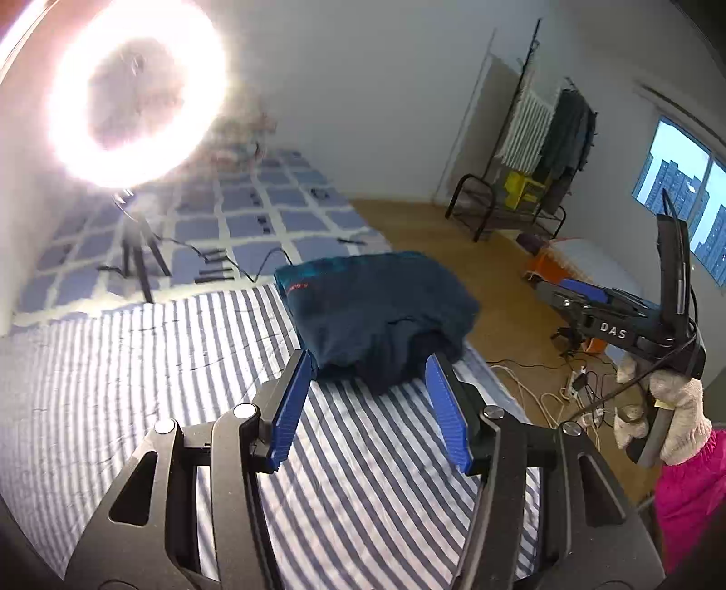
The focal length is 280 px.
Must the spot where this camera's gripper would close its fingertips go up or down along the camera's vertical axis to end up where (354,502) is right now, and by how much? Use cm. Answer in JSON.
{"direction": "down", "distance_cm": 21.7}

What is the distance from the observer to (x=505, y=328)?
3.698 feet

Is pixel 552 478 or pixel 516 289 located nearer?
pixel 552 478

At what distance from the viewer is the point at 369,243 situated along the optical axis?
2.314ft

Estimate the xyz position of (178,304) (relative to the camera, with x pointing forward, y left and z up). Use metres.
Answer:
(0.407, 0.325, -0.027)

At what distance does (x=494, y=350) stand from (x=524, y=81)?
1783 mm

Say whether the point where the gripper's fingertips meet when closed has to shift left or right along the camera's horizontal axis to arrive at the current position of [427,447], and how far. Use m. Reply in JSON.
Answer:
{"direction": "right", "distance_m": 0.088}

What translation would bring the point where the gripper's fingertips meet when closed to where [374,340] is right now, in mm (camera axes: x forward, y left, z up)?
(245, -15, -35)

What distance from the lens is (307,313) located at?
1.303ft

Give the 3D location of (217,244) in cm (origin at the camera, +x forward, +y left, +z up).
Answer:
(55.7, 32.9, 9.9)

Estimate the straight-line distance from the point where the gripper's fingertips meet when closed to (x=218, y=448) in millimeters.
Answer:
84

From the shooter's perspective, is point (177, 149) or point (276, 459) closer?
point (276, 459)

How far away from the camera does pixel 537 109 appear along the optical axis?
1400mm

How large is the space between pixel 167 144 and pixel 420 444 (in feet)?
1.85

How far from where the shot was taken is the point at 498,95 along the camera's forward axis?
1.67 meters

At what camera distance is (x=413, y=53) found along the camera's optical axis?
123.1 cm

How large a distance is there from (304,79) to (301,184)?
0.73 meters

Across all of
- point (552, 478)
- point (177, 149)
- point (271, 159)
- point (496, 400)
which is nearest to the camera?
point (552, 478)

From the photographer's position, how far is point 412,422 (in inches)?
14.01

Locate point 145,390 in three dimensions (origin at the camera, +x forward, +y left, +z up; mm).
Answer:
(277, 304, -141)

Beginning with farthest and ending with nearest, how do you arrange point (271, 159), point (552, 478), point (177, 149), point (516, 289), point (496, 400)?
1. point (516, 289)
2. point (271, 159)
3. point (496, 400)
4. point (177, 149)
5. point (552, 478)

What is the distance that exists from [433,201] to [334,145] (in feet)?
3.43

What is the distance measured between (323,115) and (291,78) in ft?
0.98

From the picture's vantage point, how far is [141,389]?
10.83 inches

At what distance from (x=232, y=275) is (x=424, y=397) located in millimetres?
412

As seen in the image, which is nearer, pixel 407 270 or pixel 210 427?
pixel 210 427

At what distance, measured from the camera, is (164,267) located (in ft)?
1.48
